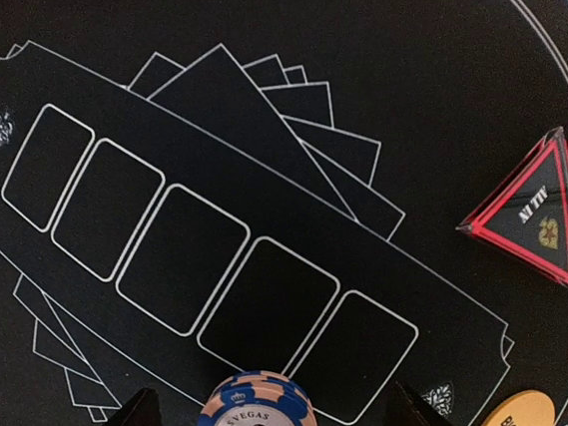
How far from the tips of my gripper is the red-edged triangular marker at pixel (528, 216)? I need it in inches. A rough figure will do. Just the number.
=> 5
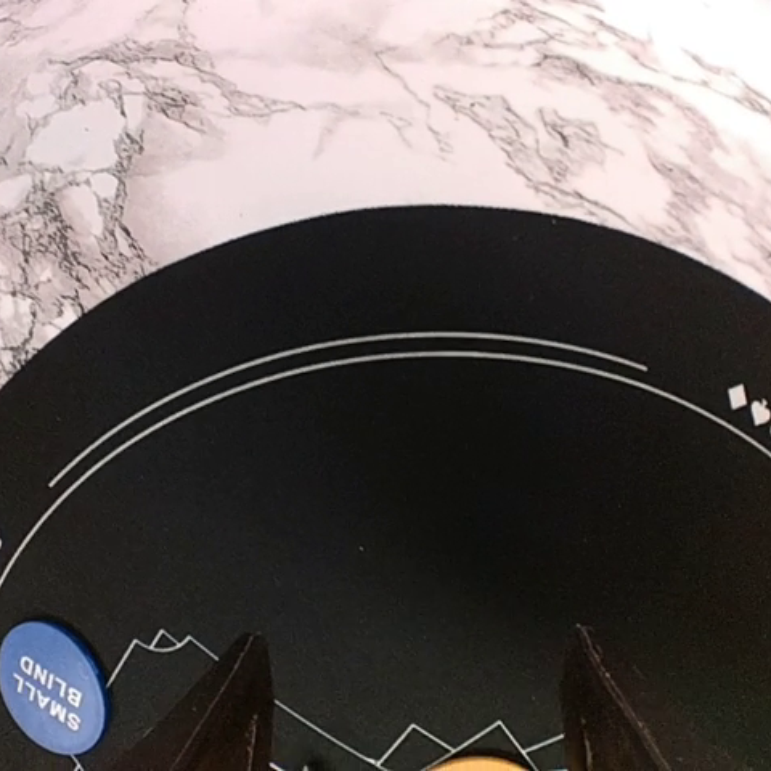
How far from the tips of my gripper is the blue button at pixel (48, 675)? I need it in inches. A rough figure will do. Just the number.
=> 6
